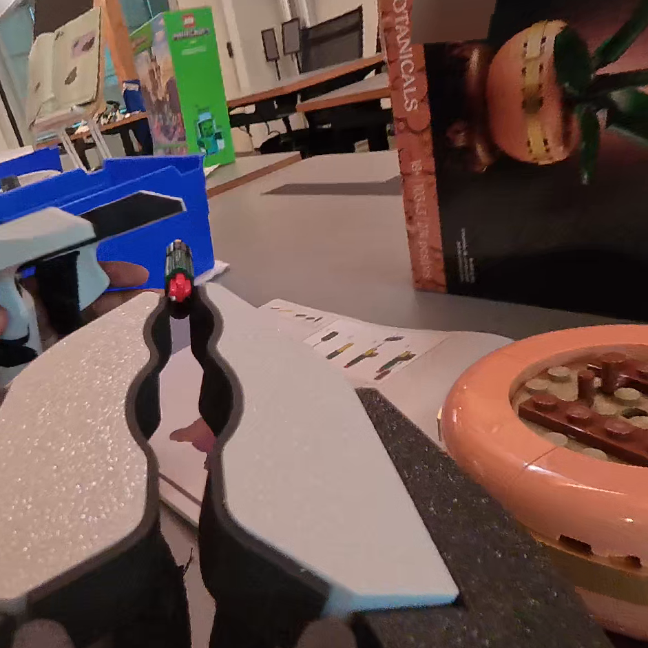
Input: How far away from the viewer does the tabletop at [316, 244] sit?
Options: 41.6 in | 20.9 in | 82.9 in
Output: 20.9 in
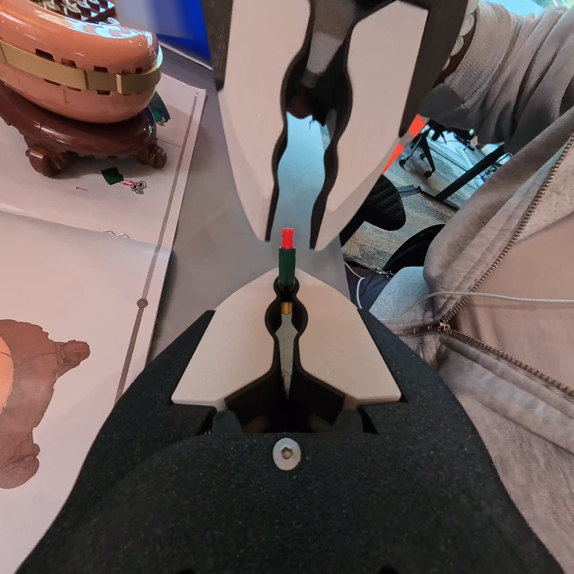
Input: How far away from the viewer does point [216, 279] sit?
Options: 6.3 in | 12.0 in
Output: 6.3 in
